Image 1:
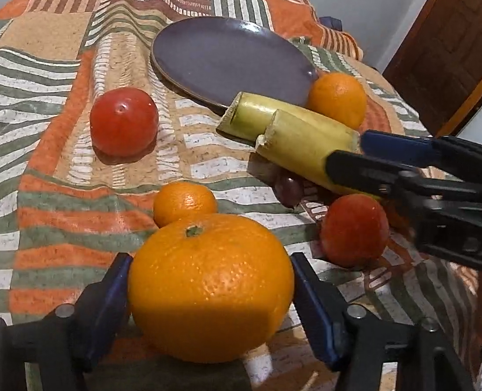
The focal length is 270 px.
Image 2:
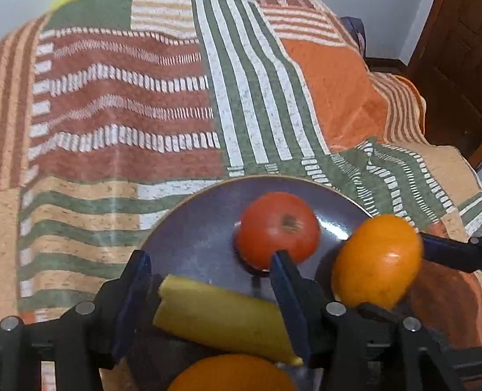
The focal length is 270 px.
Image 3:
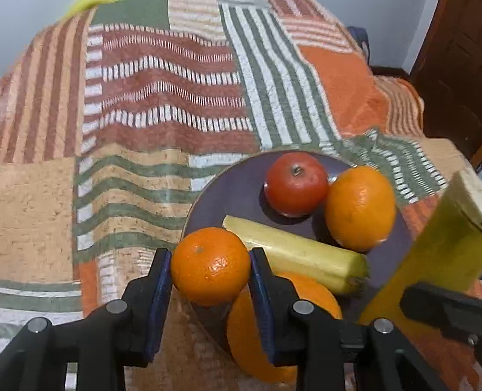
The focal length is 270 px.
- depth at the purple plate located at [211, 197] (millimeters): 207
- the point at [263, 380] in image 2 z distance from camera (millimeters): 100
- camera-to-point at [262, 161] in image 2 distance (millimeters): 246
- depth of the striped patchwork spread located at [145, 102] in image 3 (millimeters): 248
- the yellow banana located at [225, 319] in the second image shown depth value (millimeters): 127
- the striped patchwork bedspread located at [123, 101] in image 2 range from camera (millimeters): 209
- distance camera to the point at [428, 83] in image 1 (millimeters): 1554
